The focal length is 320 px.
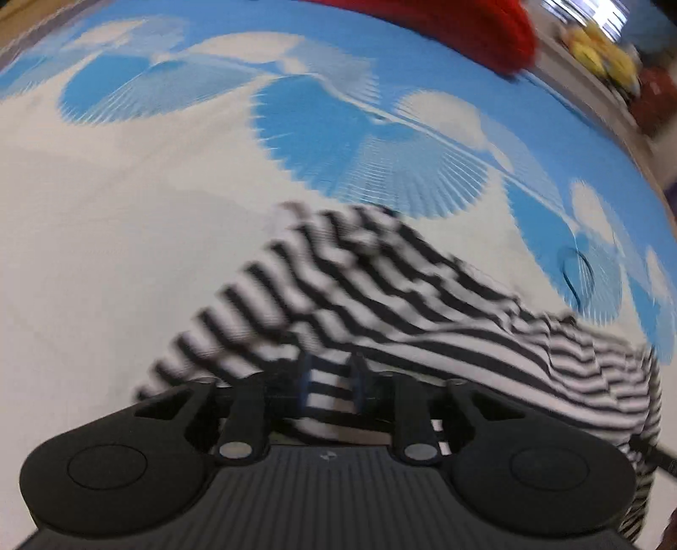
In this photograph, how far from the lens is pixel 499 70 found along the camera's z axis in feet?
1.778

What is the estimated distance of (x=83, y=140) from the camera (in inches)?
8.32

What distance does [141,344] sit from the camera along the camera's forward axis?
0.163 metres

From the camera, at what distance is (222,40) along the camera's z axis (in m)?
0.330

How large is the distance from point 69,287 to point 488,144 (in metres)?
0.490

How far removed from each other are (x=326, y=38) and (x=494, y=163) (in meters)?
0.326

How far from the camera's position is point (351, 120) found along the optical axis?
29.7 centimetres

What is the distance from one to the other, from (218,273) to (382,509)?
6.98 inches

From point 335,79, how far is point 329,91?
0.120 ft

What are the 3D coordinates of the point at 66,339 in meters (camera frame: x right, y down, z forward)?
(-0.172, 0.036, 0.149)

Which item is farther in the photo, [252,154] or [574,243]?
[574,243]

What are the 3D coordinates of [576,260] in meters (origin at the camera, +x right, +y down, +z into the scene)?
(0.322, -0.032, 0.319)

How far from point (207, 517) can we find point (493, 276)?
0.907ft

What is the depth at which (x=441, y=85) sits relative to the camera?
16.11 inches

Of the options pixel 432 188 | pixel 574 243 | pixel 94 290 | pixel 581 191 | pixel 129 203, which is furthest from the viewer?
pixel 581 191

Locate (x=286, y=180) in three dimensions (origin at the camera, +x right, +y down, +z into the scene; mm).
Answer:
(-35, -83, 240)

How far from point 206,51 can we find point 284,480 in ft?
1.512

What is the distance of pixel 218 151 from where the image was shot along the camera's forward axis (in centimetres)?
23.7

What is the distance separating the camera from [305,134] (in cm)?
26.9

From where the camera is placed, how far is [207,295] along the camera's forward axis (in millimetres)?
187

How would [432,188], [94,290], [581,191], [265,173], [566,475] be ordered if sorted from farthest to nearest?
[581,191] > [432,188] > [265,173] > [94,290] > [566,475]

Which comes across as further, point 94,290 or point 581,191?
point 581,191
